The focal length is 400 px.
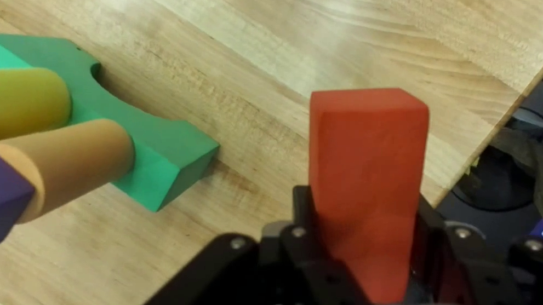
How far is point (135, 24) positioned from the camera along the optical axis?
0.317 meters

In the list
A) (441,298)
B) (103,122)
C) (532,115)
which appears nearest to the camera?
(441,298)

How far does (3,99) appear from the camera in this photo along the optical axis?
0.690 feet

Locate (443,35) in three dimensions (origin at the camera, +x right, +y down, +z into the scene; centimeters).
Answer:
(11.6, -7.9, 27.0)

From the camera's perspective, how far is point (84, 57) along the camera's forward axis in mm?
319

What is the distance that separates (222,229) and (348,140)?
22.9 cm

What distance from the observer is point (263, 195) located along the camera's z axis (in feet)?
1.067

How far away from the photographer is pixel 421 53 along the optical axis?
27.6 centimetres

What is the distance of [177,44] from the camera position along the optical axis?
0.313 m

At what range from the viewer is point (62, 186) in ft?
0.635

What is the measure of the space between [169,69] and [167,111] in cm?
3.3

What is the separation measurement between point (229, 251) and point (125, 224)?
0.278 m

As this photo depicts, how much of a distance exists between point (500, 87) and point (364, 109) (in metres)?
0.189

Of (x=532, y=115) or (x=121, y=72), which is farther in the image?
(x=532, y=115)

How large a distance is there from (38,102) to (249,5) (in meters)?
0.152

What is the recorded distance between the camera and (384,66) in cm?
28.3

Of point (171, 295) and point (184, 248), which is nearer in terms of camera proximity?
point (171, 295)

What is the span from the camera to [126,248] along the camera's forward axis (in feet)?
1.201

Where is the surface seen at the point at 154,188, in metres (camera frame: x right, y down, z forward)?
(-0.074, 0.023, 0.256)

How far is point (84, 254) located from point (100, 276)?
2.5 centimetres

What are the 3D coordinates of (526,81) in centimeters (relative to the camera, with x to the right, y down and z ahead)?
(17.1, -4.7, 26.5)

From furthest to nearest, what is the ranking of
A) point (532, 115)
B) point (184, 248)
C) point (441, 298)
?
1. point (532, 115)
2. point (184, 248)
3. point (441, 298)

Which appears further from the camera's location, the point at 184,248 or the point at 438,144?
the point at 184,248
